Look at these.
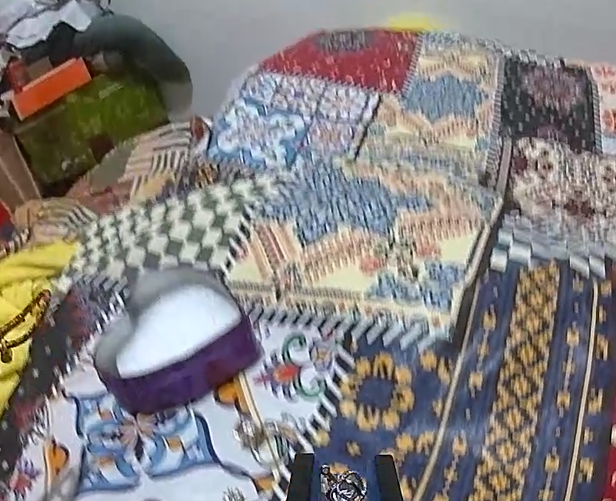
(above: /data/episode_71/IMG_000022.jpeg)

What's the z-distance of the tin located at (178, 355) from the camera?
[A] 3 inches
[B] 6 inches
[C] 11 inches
C
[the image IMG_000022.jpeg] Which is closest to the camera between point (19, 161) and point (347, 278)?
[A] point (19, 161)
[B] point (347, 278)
B
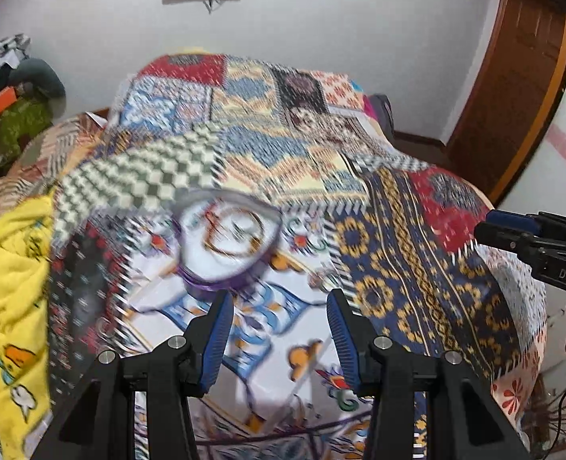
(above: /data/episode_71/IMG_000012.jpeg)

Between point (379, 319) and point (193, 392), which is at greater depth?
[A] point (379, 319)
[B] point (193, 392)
A
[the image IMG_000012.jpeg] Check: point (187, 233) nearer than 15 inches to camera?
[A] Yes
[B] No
A
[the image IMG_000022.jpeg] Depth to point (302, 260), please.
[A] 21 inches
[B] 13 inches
B
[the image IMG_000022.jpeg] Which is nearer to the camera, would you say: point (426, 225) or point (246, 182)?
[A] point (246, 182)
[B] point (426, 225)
B
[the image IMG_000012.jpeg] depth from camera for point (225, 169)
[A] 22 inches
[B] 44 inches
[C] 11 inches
C
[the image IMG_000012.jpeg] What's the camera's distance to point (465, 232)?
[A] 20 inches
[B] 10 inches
B
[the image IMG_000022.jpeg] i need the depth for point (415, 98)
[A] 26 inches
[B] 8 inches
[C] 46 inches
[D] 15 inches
A
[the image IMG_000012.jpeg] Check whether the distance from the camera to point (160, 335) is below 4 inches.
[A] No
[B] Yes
A
